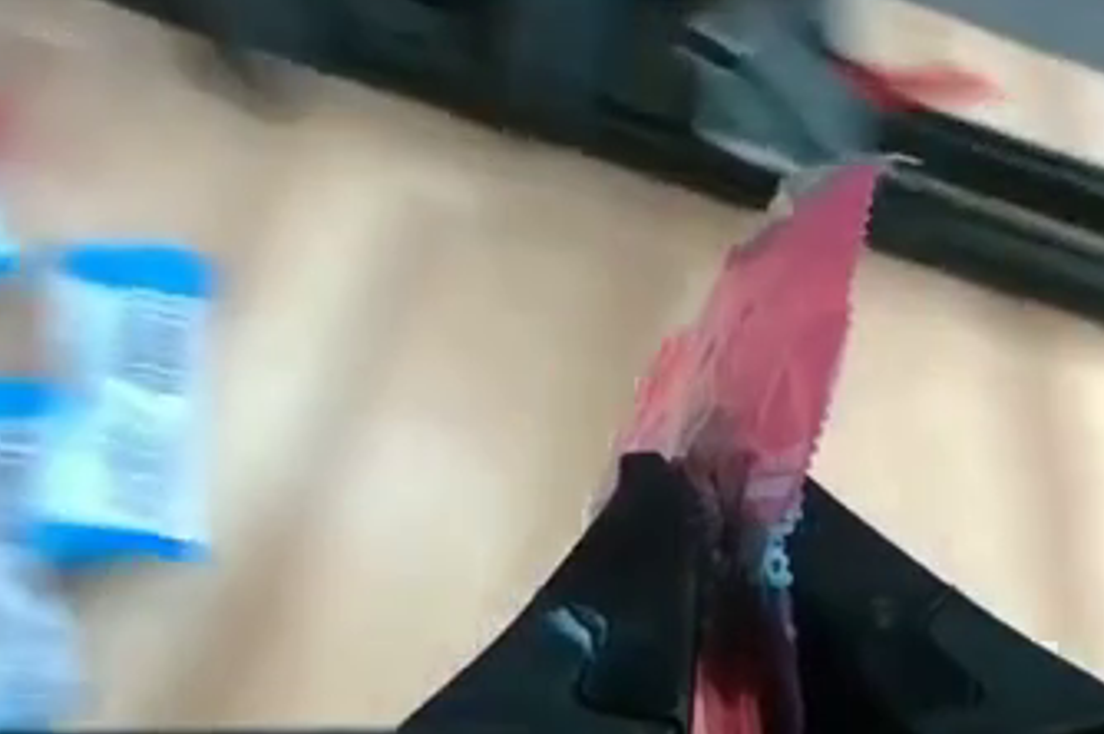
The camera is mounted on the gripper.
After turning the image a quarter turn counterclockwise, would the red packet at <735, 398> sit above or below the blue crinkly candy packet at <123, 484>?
Above.
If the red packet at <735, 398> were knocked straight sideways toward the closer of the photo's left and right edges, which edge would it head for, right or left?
Right.
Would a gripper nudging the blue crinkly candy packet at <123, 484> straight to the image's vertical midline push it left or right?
Right.
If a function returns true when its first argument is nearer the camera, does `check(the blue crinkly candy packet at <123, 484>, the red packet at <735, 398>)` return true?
No.
